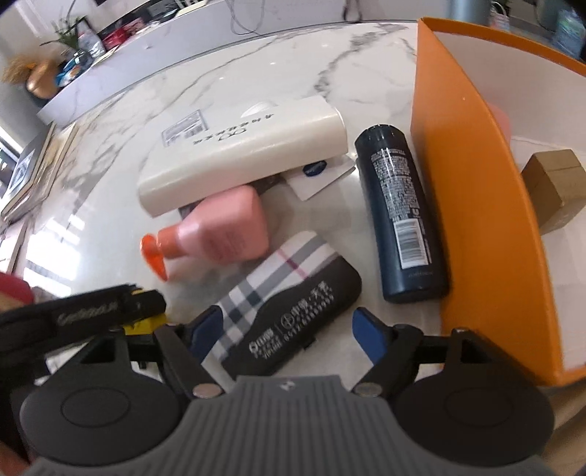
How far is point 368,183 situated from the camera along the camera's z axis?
0.634 feet

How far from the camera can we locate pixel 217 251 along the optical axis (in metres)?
0.18

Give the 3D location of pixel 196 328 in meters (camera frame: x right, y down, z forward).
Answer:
(-0.036, 0.032, 0.101)

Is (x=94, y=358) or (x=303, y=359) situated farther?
(x=303, y=359)

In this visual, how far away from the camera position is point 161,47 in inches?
48.62

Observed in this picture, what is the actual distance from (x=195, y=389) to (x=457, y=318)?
139 millimetres

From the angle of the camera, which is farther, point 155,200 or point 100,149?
point 100,149

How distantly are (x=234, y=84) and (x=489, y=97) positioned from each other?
309 millimetres

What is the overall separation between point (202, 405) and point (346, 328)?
0.448 feet

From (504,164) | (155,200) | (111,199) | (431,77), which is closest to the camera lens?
(504,164)

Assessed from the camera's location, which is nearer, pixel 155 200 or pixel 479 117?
pixel 479 117

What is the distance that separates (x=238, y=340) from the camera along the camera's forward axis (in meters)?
0.16

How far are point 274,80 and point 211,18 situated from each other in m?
1.41

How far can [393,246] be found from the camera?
16.0 cm

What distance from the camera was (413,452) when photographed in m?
0.04

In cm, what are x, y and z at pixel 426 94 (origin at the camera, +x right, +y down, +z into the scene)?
(9.6, -10.6, 15.3)

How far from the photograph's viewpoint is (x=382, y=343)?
8.8 centimetres

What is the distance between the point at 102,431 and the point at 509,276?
0.13 metres

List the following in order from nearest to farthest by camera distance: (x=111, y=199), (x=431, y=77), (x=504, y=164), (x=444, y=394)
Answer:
1. (x=444, y=394)
2. (x=504, y=164)
3. (x=431, y=77)
4. (x=111, y=199)

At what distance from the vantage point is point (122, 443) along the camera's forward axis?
0.113ft

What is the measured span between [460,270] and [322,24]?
1.64 m

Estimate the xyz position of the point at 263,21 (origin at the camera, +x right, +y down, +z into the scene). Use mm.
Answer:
(-143, -1264, 1160)

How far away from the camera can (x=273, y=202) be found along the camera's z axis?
22.5 centimetres
